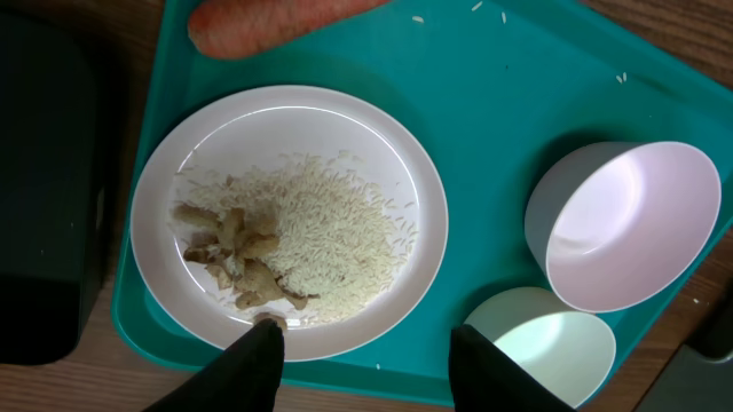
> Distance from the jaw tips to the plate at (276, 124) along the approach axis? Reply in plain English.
Depth-wise, along the approach, the plate at (276, 124) lies in front of the fingers by 139 mm.
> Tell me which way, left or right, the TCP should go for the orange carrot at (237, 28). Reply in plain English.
In this image, the orange carrot at (237, 28) sits on the gripper's left.
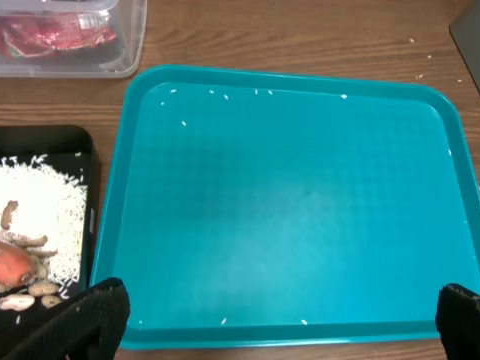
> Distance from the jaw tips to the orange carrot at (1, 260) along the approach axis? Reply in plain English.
Depth-wise, along the approach, the orange carrot at (1, 260) lies in front of the fingers by 139 mm.
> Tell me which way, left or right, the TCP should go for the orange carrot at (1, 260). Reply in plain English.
In this image, the orange carrot at (1, 260) sits on the gripper's left.
